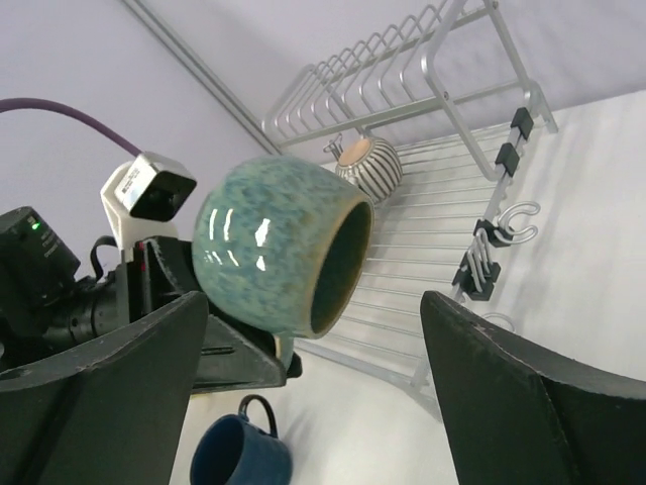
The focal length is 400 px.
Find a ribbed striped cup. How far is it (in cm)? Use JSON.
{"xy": [368, 164], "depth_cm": 59.3}
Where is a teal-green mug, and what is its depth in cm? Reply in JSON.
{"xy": [284, 229], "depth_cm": 20.1}
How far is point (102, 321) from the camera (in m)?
0.263
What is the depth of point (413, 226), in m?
0.604
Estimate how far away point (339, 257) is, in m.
0.258
